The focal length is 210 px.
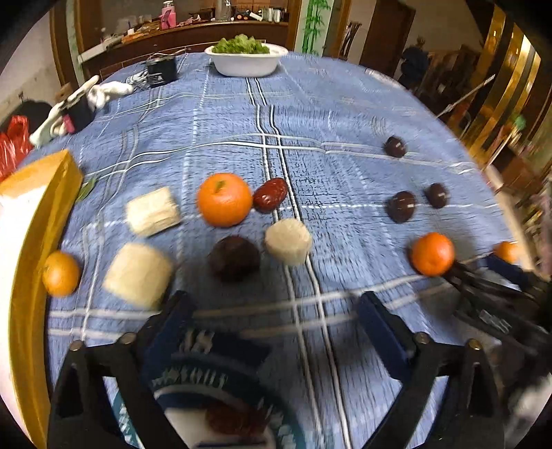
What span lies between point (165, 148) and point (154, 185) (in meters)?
0.05

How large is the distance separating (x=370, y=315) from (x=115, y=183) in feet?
0.72

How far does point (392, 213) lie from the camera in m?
0.16

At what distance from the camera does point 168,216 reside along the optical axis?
4.79 inches

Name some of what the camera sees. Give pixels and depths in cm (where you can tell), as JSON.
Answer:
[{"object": "pale cut chunk", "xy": [289, 241], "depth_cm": 12.4}, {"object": "red date", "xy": [271, 195], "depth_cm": 14.3}, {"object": "yellow box", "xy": [45, 214]}, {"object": "blue plaid table", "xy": [345, 114], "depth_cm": 24.8}, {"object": "dark round fruit", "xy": [235, 257], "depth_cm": 11.2}, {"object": "small orange", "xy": [61, 273]}]

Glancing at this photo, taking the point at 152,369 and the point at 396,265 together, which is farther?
the point at 396,265

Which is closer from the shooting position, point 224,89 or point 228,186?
point 228,186

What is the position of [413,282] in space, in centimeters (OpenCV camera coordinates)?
(10.4, 3.7, 13.1)

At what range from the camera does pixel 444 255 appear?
0.377ft

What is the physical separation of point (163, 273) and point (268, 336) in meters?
0.07

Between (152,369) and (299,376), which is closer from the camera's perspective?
(152,369)

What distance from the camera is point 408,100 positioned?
349mm

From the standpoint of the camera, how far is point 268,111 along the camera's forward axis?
0.746ft

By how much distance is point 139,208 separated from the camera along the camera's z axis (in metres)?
0.11

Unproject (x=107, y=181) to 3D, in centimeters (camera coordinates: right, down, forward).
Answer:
(-15.9, -4.9, 15.1)

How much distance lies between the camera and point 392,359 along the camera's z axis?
0.220 feet

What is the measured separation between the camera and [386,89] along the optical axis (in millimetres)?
359

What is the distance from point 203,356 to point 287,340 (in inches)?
1.91
